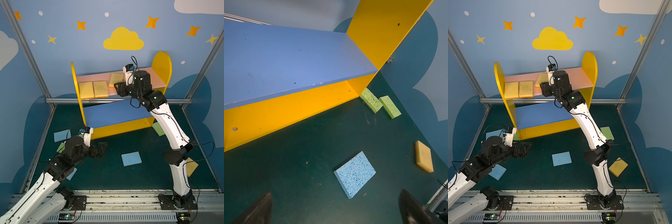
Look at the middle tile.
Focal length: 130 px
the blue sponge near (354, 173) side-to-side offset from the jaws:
Right 59 mm
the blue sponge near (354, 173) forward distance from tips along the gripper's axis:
198 mm
